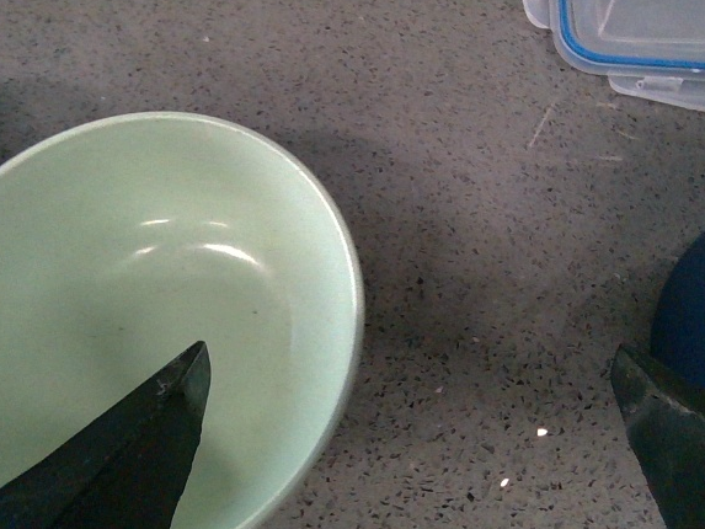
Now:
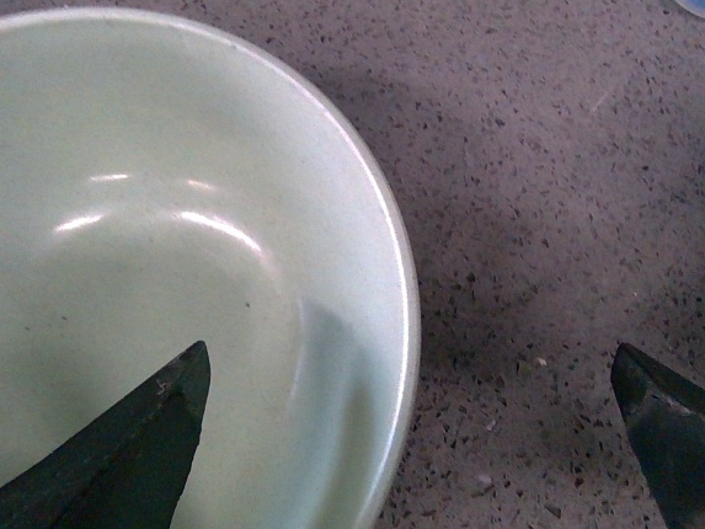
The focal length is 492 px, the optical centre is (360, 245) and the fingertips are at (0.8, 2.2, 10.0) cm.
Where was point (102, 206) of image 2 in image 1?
[147, 243]
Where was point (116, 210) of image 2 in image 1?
[157, 246]
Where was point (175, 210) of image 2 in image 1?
[200, 244]
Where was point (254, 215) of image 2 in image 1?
[257, 244]
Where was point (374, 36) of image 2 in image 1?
[339, 104]
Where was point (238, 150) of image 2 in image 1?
[244, 199]
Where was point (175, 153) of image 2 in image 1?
[199, 203]
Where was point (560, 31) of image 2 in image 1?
[481, 90]
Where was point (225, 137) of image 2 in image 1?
[234, 190]
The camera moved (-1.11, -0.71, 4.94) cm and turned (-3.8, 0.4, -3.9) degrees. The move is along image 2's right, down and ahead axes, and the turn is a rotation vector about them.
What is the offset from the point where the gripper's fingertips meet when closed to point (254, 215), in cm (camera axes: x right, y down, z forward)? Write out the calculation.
In image 1: (257, 244)
Lens distortion: small, but the shift is too small to rely on once the turn is undone
Depth ≈ 13.4 cm
Right of the camera = (x − centre x) × depth ÷ focal length = (254 − 360) × 13.4 ÷ 492 = -2.9 cm
Down from the camera = (y − centre y) × depth ÷ focal length = (215 − 245) × 13.4 ÷ 492 = -0.8 cm
From the fingertips = (right, down, depth) − fingertips = (-2.9, -0.8, 13.4) − (0.8, 2.2, 10.0) = (-3.7, -3.0, 3.4) cm
Between the fingers? no
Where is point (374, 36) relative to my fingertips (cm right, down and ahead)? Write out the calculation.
In image 1: (339, 104)
Lens distortion: small
Corrected for the turn = (339, 104) rotated by (3.8, -0.4, 3.9) degrees = (346, 67)
Disparity in y = 67 − 36 = 31 px
Pixels from centre = 67 − 245 = -178 px
Depth = (focal length × move down − pixels from centre × move ahead) ÷ disparity = (492 × (-0.71) − (-178) × 4.94) ÷ 31 = (-349.32 − (-879.32)) ÷ 31 = 530 ÷ 31 = 17.1 cm
Right of the camera = (x − centre x) × depth ÷ focal length = (374 − 360) × 17.1 ÷ 492 = 0.5 cm
Down from the camera = (y − centre y) × depth ÷ focal length = (36 − 245) × 17.1 ÷ 492 = -7.3 cm
From the fingertips = (right, down, depth) − fingertips = (0.5, -7.3, 17.1) − (0.8, 2.2, 10.0) = (-0.3, -9.5, 7.1) cm
Between the fingers? no
